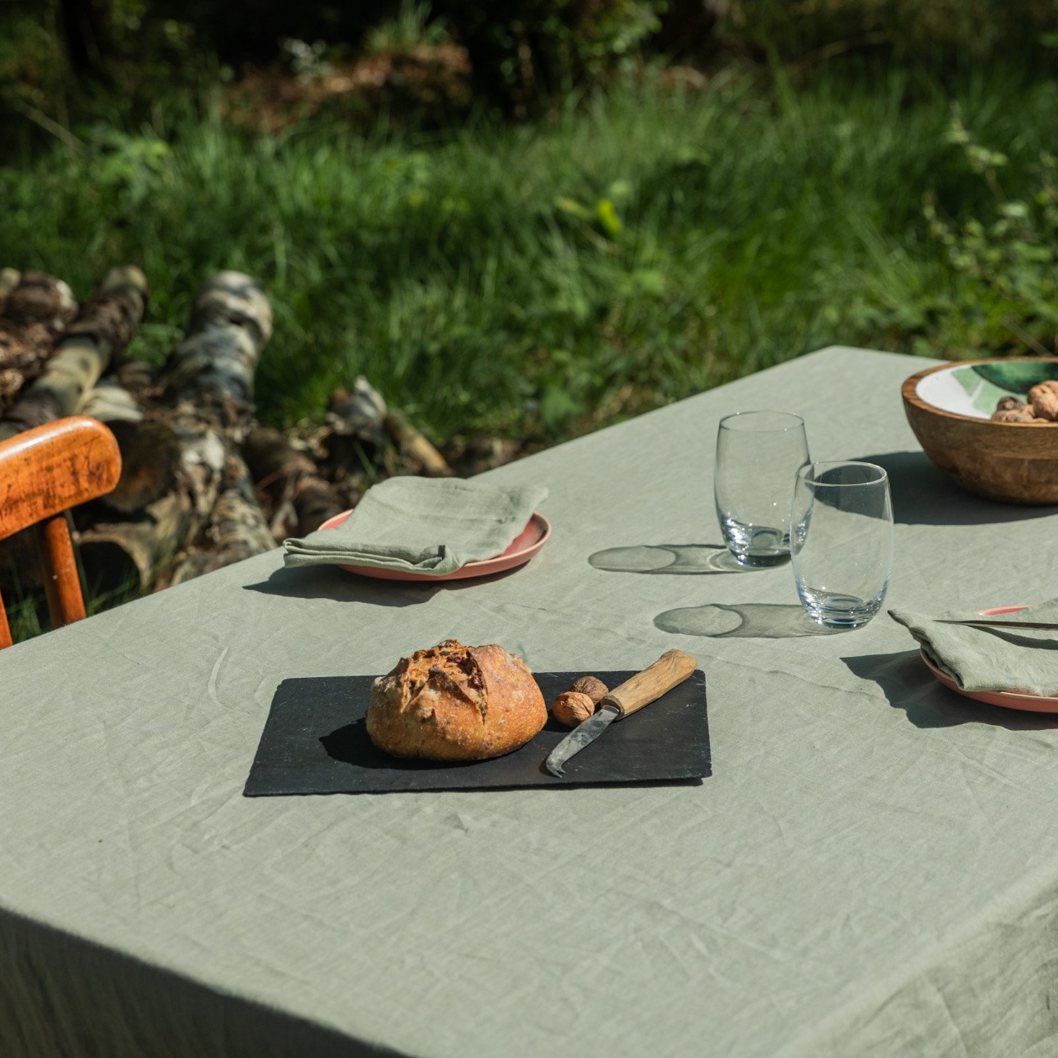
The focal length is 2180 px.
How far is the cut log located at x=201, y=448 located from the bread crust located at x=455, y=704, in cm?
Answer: 166.9 cm.
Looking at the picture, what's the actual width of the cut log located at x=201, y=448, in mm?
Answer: 139 mm.
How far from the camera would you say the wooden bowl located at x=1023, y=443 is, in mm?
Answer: 1938 mm.
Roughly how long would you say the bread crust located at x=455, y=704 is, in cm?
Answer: 12.3 cm.
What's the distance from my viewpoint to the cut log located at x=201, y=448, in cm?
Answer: 309.3 cm.
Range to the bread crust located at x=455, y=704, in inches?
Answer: 59.9 in.
